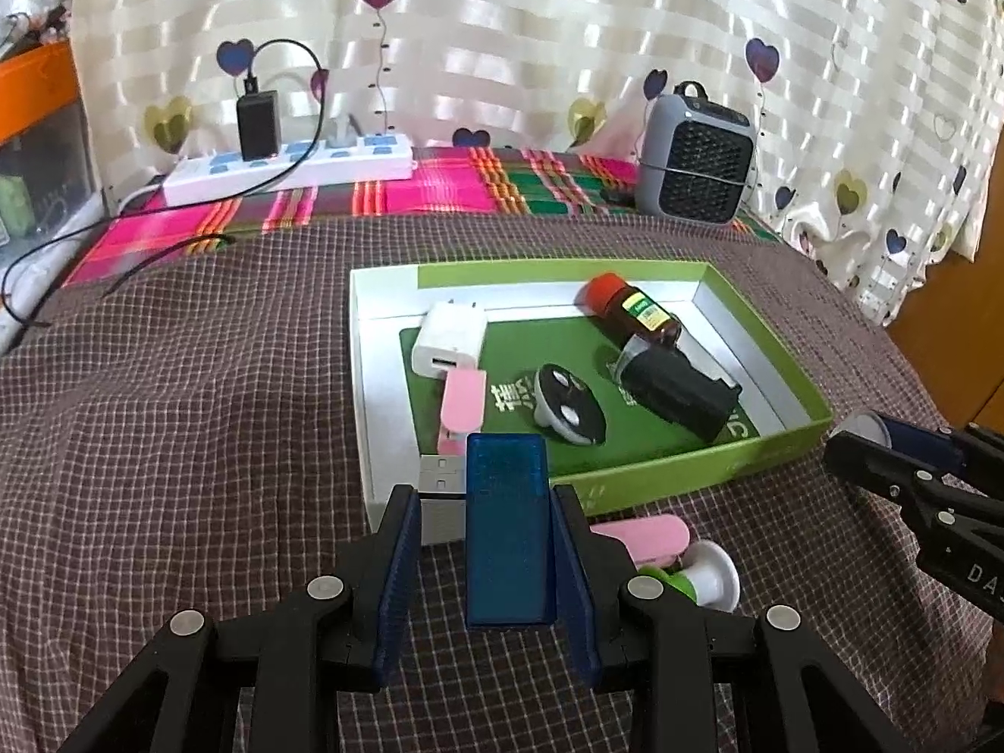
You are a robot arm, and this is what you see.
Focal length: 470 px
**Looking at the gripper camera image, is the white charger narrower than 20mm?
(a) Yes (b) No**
b

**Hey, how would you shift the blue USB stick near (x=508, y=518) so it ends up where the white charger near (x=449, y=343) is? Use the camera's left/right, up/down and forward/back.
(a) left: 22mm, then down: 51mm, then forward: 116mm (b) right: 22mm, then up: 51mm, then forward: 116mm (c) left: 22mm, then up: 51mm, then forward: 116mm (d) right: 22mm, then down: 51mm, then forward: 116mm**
c

